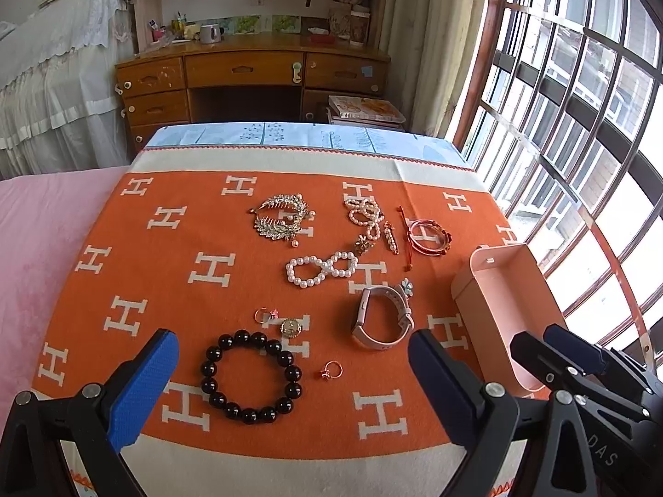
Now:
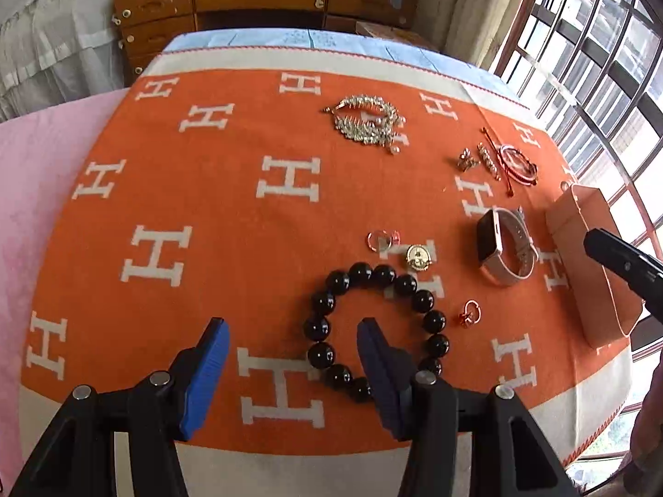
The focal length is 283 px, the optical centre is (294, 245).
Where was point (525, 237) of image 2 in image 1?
[404, 308]
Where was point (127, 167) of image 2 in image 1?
[111, 253]
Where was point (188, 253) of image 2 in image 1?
[143, 316]
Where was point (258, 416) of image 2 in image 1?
[171, 418]
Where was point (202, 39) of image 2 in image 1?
[177, 135]
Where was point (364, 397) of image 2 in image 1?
[234, 416]
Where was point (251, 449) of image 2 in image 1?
[164, 438]
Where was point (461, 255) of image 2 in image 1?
[335, 325]
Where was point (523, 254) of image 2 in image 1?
[402, 322]
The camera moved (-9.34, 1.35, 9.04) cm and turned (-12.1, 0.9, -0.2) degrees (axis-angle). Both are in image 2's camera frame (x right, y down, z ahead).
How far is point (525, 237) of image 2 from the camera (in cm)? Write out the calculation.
Same point in image 1: (404, 308)
Lens distortion: too large to triangulate
Estimated depth ≈ 18.2 cm
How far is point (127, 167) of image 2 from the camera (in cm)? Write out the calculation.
Same point in image 1: (111, 253)
Lens distortion: too large to triangulate
Estimated depth ≈ 21.3 cm
